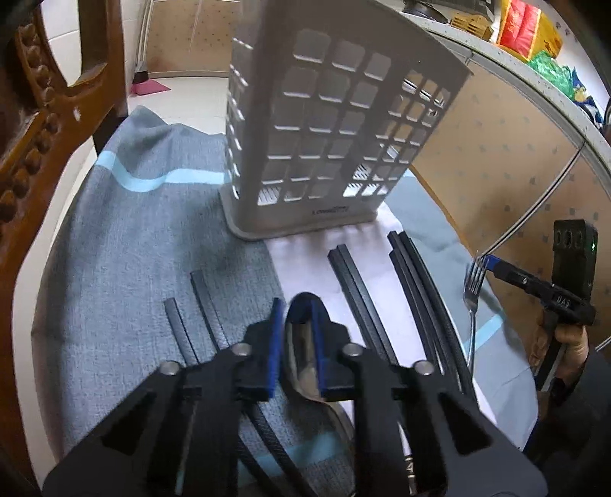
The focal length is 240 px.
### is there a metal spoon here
yep

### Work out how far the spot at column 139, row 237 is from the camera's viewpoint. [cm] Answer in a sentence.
The range from the camera to the spot at column 139, row 237 is 12.0 cm.

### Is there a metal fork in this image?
yep

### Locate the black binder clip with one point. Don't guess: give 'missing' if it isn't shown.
missing

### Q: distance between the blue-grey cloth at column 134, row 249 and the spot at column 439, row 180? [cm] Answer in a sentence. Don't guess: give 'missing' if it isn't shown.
The real-world distance between the blue-grey cloth at column 134, row 249 and the spot at column 439, row 180 is approximately 73.2 cm.

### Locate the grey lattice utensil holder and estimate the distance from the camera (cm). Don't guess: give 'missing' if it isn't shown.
column 325, row 126, 10.6 cm

